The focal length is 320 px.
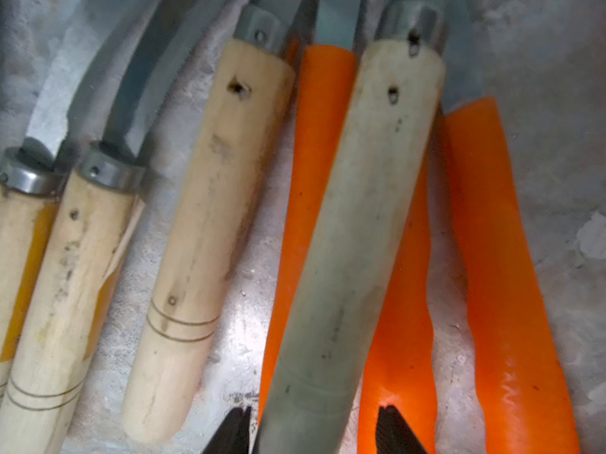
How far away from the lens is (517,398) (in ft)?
0.318

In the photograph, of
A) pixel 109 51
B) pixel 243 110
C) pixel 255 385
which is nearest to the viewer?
pixel 243 110

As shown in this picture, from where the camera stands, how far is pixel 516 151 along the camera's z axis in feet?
0.325

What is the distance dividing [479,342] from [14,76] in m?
0.175

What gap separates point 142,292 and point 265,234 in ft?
0.179

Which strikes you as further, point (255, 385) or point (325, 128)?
point (255, 385)

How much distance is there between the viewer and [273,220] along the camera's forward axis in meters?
0.112

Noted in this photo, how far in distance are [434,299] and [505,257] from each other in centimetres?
2.7

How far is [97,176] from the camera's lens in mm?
97

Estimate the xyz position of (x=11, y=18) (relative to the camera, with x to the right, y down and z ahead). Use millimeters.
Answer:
(-95, -63, 108)

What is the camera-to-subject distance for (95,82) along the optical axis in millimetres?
109

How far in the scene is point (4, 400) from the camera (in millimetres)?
117

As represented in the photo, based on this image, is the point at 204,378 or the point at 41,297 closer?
the point at 41,297

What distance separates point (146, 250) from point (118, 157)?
1.36 inches

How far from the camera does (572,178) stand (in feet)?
0.323

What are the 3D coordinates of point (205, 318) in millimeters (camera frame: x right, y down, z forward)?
(-31, 27, 102)

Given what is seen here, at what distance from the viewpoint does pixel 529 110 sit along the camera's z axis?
9.6 cm
